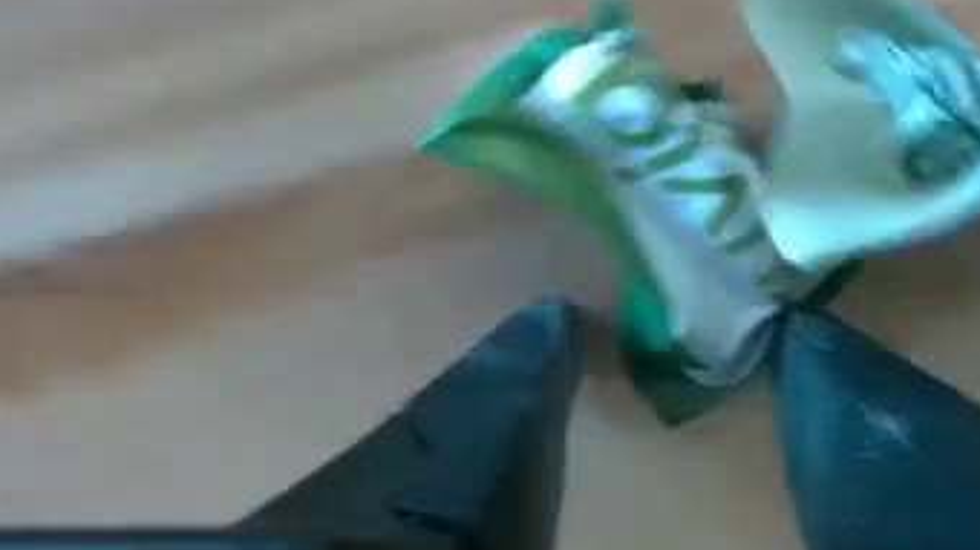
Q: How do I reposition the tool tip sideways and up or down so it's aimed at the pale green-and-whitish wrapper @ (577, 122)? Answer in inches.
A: Jog 0.5 inches left and 1.2 inches up.
